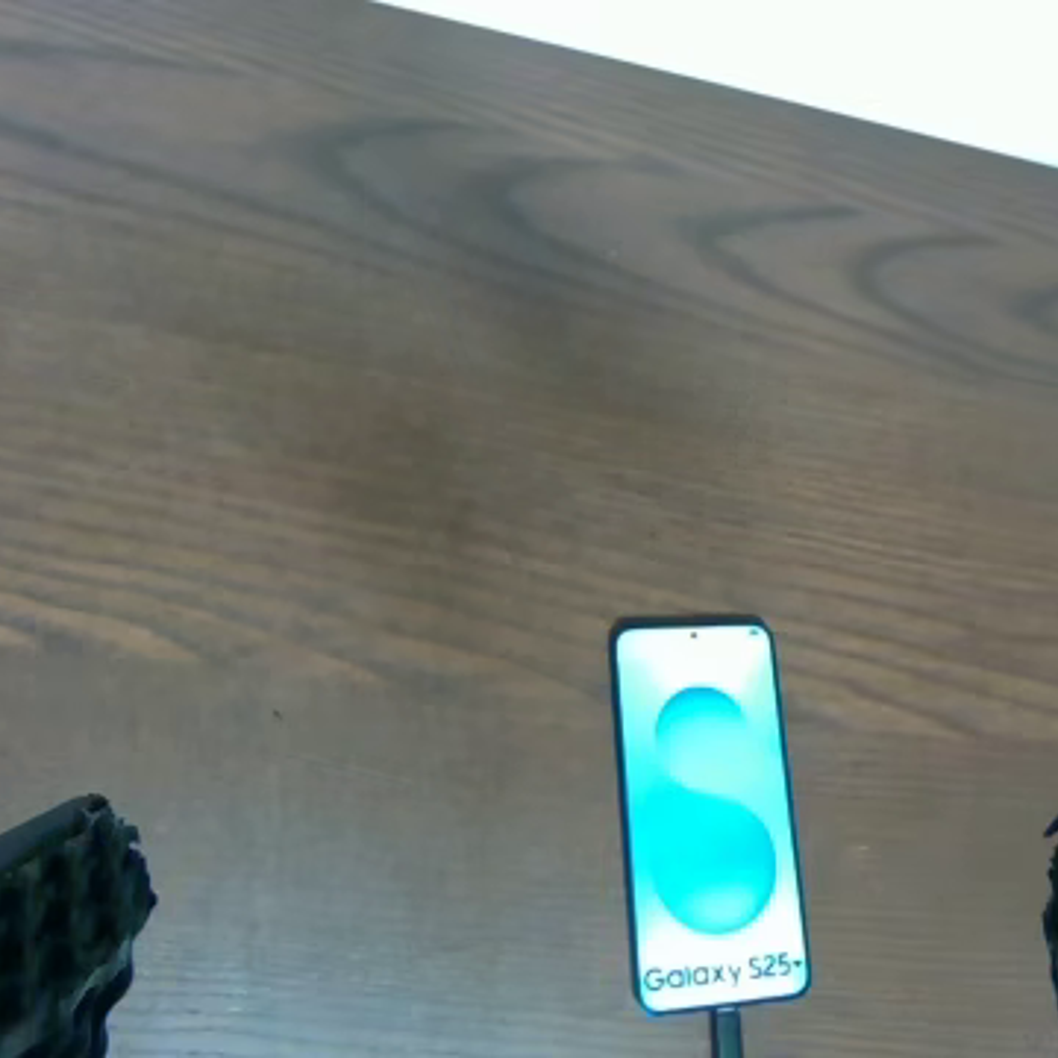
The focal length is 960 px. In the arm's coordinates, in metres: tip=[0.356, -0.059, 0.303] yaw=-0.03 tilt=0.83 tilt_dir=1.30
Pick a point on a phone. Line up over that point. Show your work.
Phone: at (706, 806)
Where the gripper would land: (407, 866)
Gap right in the picture ~ 0.124 m
Gap up in the picture ~ 0.026 m
Picture right, in the arm's axes = (cos(yaw), sin(yaw)) = (cos(-0.03), sin(-0.03)) = (1.000, -0.030)
Picture up, in the arm's axes = (-sin(yaw), cos(yaw)) = (0.030, 1.000)
Move = gap right * picture right + gap up * picture up = 0.124 * (1.000, -0.030) + 0.026 * (0.030, 1.000) = (0.125, 0.022) m
Target = tip + move = (0.356, -0.059) + (0.125, 0.022) = (0.481, -0.037) m
Length of the move = sqrt(0.125**2 + 0.022**2) = 0.127 m
Lined up to begin with (within 0.02 m)? 0.127 >= 0.02, so no
